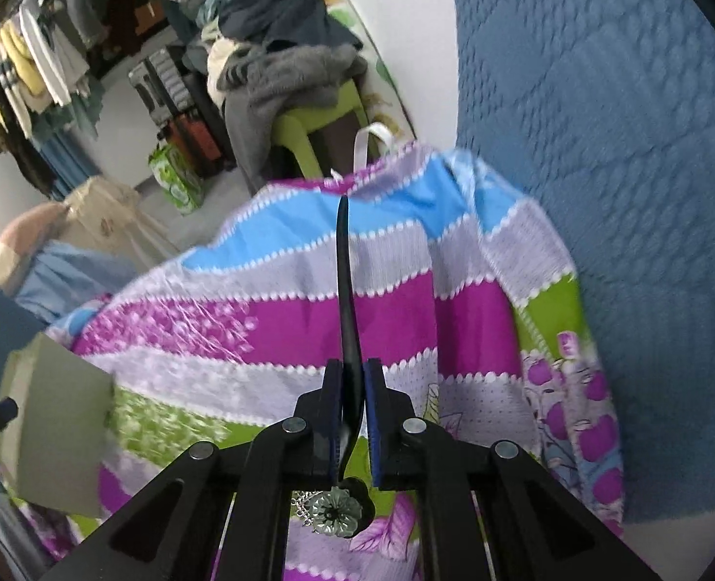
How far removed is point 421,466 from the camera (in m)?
0.067

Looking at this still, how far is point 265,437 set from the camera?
7.2 centimetres

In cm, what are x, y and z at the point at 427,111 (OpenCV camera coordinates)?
(14.6, -36.5, 52.0)

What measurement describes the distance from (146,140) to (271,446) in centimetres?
249.6

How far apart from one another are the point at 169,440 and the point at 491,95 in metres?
0.384

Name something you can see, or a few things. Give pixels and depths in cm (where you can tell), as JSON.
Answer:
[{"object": "long black hair stick", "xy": [345, 277]}, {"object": "silver flower ornament", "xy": [335, 513]}, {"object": "striped cloth", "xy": [264, 316], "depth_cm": 25.3}]

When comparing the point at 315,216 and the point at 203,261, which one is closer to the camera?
the point at 315,216

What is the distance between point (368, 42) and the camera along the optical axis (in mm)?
588

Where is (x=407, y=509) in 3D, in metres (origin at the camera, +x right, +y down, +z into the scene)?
(0.029, 0.125, 0.136)

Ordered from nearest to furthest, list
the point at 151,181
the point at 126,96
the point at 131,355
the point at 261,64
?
the point at 131,355, the point at 261,64, the point at 126,96, the point at 151,181

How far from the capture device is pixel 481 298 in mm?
186

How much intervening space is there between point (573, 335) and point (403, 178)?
0.200 m

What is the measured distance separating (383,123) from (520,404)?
0.673m

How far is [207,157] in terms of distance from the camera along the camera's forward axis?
4.566 ft

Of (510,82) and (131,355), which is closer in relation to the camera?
(510,82)

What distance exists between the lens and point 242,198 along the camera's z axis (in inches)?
49.04

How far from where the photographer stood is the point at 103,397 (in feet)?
0.749

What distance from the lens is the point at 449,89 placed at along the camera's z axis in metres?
0.391
